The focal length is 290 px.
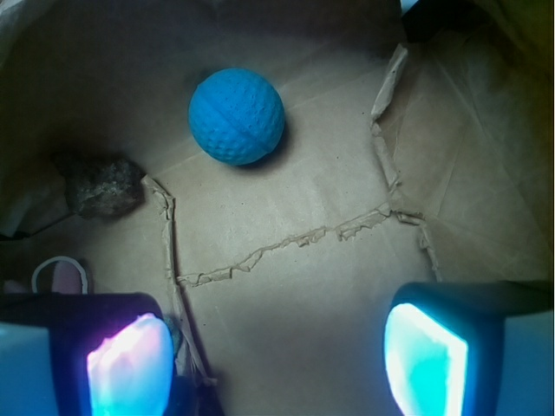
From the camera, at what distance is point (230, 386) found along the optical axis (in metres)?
0.12

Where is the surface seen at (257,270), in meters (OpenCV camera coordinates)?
(-0.003, 0.026, 0.129)

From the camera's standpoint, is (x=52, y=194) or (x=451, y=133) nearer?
(x=451, y=133)

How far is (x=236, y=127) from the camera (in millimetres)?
111

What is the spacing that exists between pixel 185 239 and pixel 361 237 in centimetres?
8.2

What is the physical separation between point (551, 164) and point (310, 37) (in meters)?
0.12

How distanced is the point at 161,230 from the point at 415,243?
0.386 feet

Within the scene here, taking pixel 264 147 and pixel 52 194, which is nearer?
pixel 264 147

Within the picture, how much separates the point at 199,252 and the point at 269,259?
1.33 inches

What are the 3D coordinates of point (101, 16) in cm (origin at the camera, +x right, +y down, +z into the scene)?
(-5.9, -7.1, 9.7)

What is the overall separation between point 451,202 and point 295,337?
8.8 centimetres

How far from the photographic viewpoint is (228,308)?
0.13 metres

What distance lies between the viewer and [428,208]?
0.386 ft

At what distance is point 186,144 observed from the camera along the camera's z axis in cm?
14.9

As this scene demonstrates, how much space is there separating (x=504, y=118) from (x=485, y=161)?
20mm

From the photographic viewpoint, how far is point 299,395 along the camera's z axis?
4.61 inches

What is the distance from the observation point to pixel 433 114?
0.12 m

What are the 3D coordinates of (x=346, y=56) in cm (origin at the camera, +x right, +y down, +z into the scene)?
(4.1, -7.7, 13.8)

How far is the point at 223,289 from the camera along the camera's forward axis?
0.430ft

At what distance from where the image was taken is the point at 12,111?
0.341 feet

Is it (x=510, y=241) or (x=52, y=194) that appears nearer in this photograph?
(x=510, y=241)
